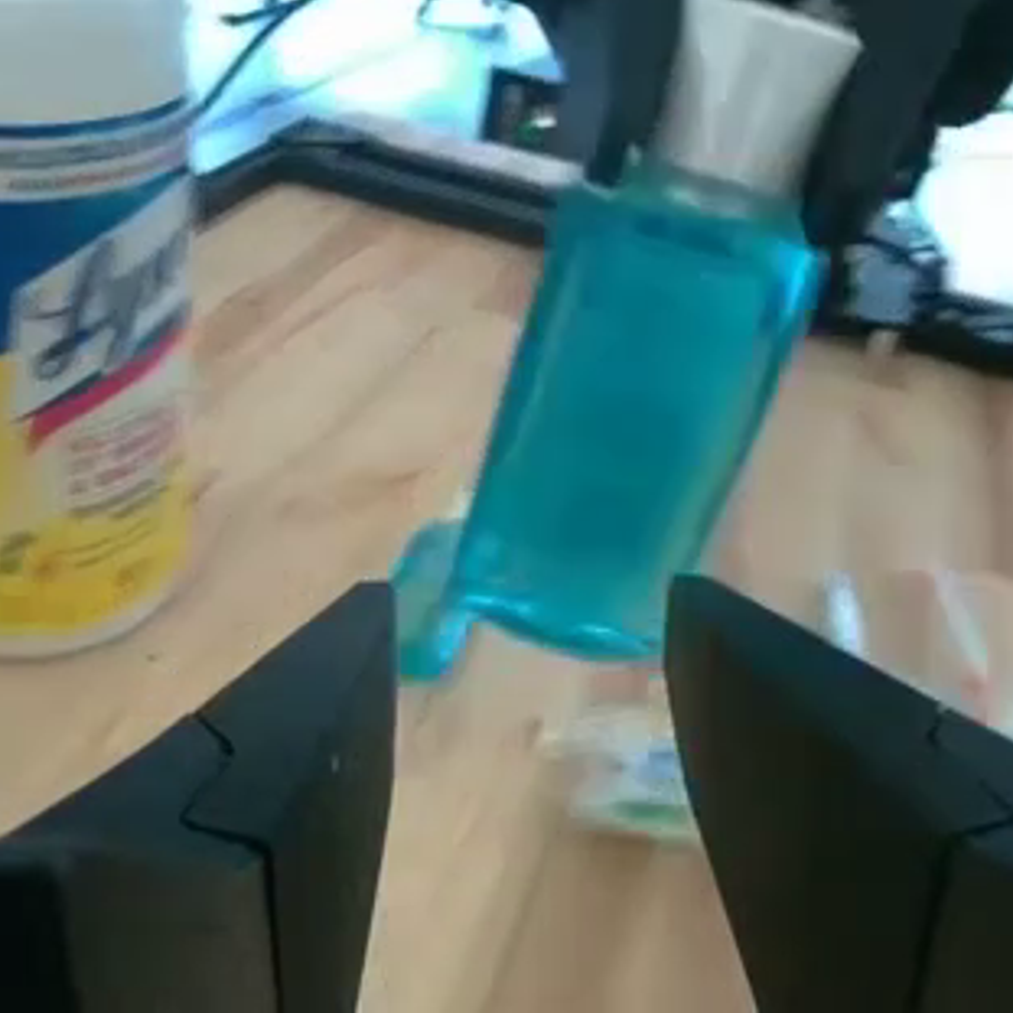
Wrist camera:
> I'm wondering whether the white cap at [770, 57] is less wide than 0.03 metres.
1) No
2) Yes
2) Yes
